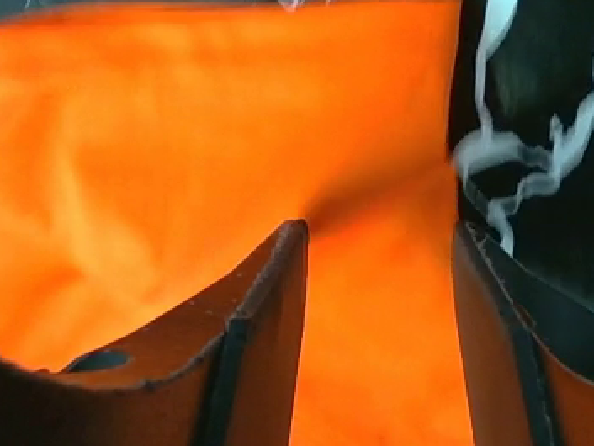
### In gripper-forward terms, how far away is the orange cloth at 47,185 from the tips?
3.7 centimetres ahead.

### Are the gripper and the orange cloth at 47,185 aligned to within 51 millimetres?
No

